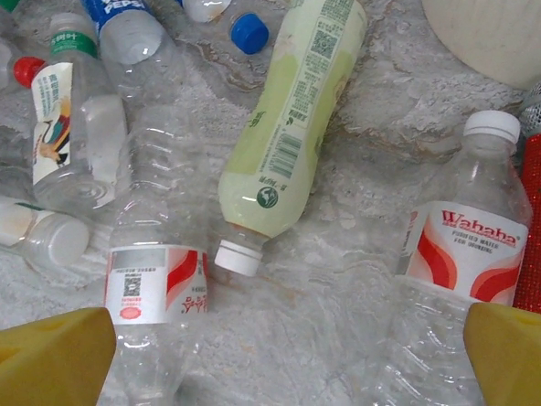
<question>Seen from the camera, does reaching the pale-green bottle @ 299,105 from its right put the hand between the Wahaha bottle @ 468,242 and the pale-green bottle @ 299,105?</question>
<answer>Yes</answer>
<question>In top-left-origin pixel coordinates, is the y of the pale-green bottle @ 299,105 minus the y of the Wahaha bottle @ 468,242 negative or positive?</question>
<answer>Negative</answer>
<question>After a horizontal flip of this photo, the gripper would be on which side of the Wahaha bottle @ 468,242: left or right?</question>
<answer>Right</answer>
